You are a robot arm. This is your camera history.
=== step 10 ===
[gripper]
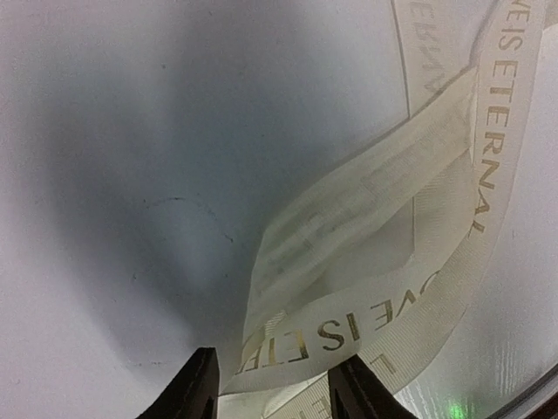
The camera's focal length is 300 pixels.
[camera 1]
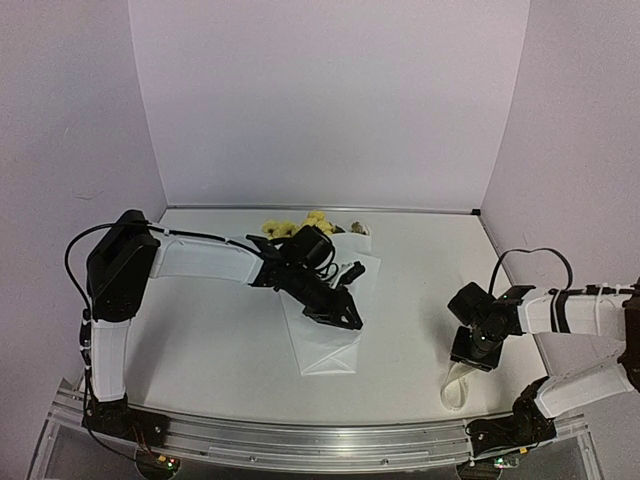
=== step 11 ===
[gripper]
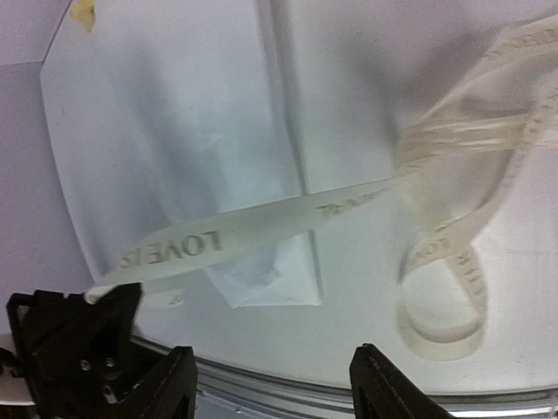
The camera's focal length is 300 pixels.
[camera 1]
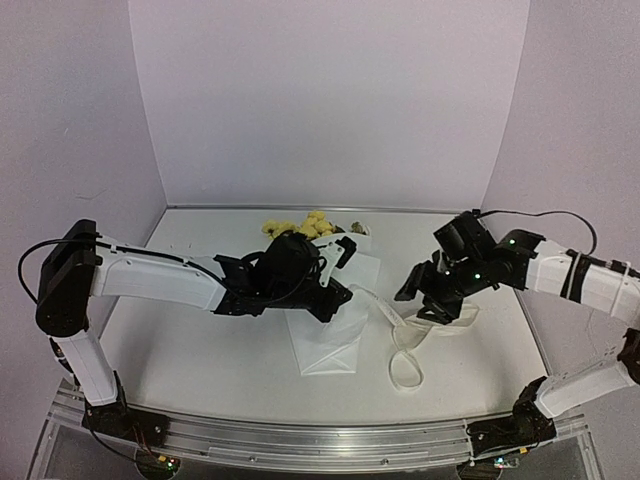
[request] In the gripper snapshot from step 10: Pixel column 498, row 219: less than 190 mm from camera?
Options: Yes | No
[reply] Yes
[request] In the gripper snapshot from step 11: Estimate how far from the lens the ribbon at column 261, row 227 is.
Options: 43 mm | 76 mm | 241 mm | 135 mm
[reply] 135 mm
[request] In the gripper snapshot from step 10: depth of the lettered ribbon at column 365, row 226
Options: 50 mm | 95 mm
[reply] 95 mm
